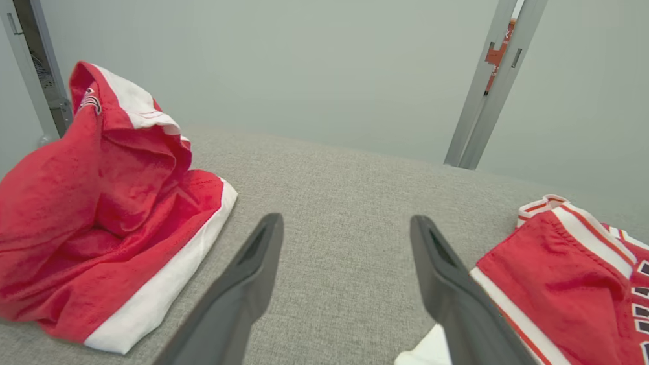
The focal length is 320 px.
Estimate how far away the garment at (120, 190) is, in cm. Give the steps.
Real span ≈ 14.9 cm
Edge pixels: (23, 320), (173, 121)
Span in the image = √((173 - 23)² + (320 - 121)²) = 249 px
Distance = focal length × real span / span in the image = 320 × 14.9 / 249 = 19.1 cm
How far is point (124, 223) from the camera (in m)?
0.201
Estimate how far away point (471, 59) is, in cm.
60.8
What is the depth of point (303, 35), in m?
0.630
